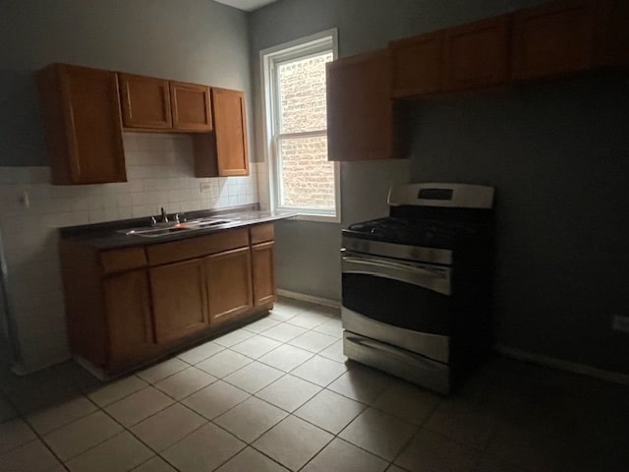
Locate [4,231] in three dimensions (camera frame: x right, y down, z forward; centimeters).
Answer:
(-196, -3, 262)

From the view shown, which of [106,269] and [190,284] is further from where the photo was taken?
[190,284]

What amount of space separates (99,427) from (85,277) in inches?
36.7

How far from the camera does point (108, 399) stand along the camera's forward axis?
2432mm

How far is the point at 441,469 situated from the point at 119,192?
2802 mm

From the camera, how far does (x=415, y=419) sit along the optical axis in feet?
7.05

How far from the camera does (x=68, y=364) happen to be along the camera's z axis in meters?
2.89

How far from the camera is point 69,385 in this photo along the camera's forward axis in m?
2.59

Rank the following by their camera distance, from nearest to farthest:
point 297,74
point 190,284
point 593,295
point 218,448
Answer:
point 218,448, point 593,295, point 190,284, point 297,74

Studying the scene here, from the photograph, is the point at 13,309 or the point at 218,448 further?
the point at 13,309

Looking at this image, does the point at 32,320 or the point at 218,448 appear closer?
the point at 218,448

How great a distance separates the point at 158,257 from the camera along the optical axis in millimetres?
2805

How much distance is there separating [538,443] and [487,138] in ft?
5.91

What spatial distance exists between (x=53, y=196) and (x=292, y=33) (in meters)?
2.38

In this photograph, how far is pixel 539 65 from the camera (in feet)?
7.13

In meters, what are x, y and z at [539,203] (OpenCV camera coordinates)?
(1.40, -0.21, 2.58)

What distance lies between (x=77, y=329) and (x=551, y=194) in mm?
3223

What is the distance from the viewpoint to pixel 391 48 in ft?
9.02

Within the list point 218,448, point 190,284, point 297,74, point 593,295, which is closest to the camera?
point 218,448

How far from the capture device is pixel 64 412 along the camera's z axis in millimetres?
2311

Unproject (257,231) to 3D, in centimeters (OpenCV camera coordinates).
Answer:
(-48, -4, 349)

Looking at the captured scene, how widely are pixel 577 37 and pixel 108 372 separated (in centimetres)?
324

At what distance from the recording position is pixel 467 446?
1.93 meters
